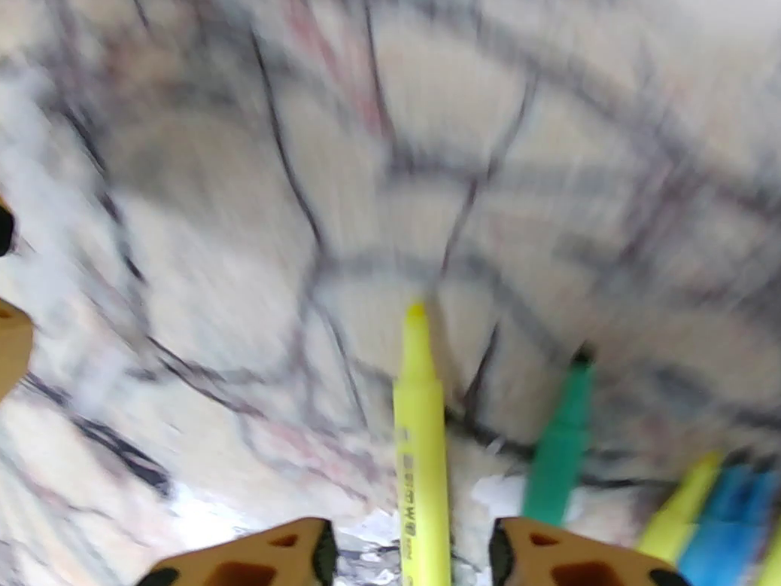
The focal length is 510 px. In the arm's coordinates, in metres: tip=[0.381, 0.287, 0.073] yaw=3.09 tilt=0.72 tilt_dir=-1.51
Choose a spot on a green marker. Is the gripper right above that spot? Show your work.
Green marker: pixel (552, 477)
Where the gripper would land: (442, 455)
Error right in the picture ≈ 0.033 m
Error up in the picture ≈ -0.008 m
Picture right, in the arm's axes = (cos(yaw), sin(yaw)) = (cos(3.09), sin(3.09)) = (-0.999, 0.052)
Picture up, in the arm's axes = (-sin(yaw), cos(yaw)) = (-0.052, -0.999)
Move = error right × picture right + error up × picture up = 0.033 × (-0.999, 0.052) + (-0.008) × (-0.052, -0.999) = (-0.033, 0.010) m
Target = tip + move = (0.381, 0.287) + (-0.033, 0.010) = (0.348, 0.297) m
Length of the move = √((-0.033)² + 0.010²) = 0.034 m
Lined up (within 0.02 m)? 0.034 ≥ 0.02, so no
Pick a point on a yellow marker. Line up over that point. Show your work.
Yellow marker: pixel (419, 396)
Where the gripper would land: (442, 455)
Error right in the picture ≈ -0.007 m
Error up in the picture ≈ 0.019 m
Picture right, in the arm's axes = (cos(yaw), sin(yaw)) = (cos(3.09), sin(3.09)) = (-0.999, 0.052)
Picture up, in the arm's axes = (-sin(yaw), cos(yaw)) = (-0.052, -0.999)
Move = error right × picture right + error up × picture up = -0.007 × (-0.999, 0.052) + 0.019 × (-0.052, -0.999) = (0.006, -0.019) m
Target = tip + move = (0.381, 0.287) + (0.006, -0.019) = (0.387, 0.268) m
Length of the move = √(0.006² + (-0.019)²) = 0.01992 m
Lined up before the move (within 0.02 m)? 0.01992 < 0.02, so yes
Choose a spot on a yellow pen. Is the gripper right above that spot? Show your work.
Yellow pen: pixel (670, 530)
Where the gripper would land: (442, 455)
Error right in the picture ≈ 0.074 m
Error up in the picture ≈ -0.031 m
Picture right, in the arm's axes = (cos(yaw), sin(yaw)) = (cos(3.09), sin(3.09)) = (-0.999, 0.052)
Picture up, in the arm's axes = (-sin(yaw), cos(yaw)) = (-0.052, -0.999)
Move = error right × picture right + error up × picture up = 0.074 × (-0.999, 0.052) + (-0.031) × (-0.052, -0.999) = (-0.072, 0.035) m
Target = tip + move = (0.381, 0.287) + (-0.072, 0.035) = (0.309, 0.322) m
Length of the move = √((-0.072)² + 0.035²) = 0.080 m
Lined up (within 0.02 m)? 0.080 ≥ 0.02, so no
